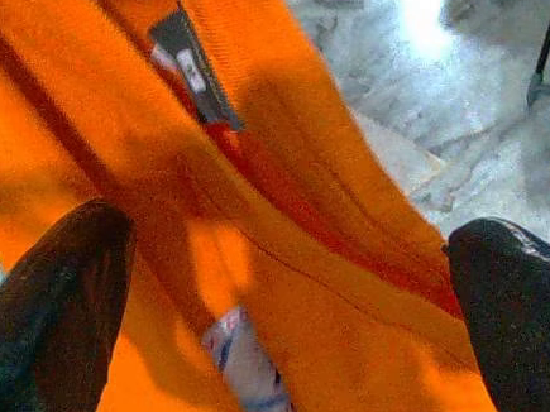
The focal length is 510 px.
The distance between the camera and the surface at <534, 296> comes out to three inches.
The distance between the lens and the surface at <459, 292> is four inches.
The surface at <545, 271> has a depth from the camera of three inches.
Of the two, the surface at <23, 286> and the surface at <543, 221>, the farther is the surface at <543, 221>.
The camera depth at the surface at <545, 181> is thirty-seven inches.
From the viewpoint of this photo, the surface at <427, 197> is thirty-eight inches away.
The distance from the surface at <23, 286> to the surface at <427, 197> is thirty-seven inches.
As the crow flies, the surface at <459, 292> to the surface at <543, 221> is thirty-six inches.
